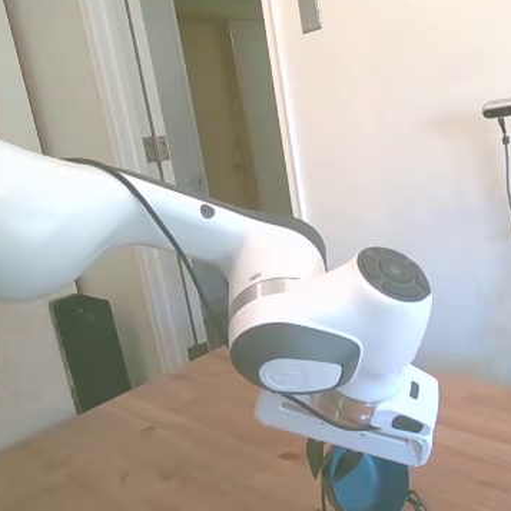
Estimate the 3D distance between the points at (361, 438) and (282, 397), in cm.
9.8
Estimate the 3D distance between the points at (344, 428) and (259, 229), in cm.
23.4
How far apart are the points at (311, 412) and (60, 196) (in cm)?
34.0
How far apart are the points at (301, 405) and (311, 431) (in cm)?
4.0
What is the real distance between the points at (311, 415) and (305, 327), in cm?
18.1
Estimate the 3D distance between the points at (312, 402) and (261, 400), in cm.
5.8
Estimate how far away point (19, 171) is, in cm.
36.8
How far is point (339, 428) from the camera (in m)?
0.603
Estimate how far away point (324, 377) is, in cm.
47.5
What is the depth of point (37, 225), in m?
0.364
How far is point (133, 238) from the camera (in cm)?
48.8
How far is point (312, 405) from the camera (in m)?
0.589
